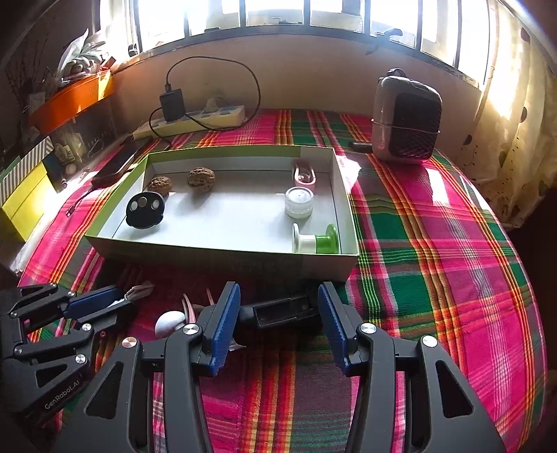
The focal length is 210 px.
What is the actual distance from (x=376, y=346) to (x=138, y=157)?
43.1 cm

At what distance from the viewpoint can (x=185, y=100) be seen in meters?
0.426

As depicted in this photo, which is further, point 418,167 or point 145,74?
point 145,74

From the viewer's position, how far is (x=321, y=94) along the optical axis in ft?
1.368

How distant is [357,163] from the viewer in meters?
0.274

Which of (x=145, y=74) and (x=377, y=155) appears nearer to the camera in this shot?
(x=377, y=155)

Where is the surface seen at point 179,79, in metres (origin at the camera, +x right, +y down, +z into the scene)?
(-0.240, -0.378, 0.383)

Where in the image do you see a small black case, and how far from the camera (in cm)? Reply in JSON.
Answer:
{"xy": [282, 310], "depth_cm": 12.1}

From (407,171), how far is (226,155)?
0.255m

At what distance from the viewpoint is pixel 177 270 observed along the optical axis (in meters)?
0.162

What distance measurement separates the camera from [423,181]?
0.835 feet

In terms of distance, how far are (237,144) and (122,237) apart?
0.737 feet

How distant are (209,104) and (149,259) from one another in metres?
0.370

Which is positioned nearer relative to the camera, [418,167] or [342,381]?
[342,381]

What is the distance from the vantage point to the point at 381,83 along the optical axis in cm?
20.9

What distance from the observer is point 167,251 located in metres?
0.141

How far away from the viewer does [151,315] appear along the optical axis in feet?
0.448

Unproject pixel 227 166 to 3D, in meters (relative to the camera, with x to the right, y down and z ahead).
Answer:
(-0.060, -0.082, 0.246)
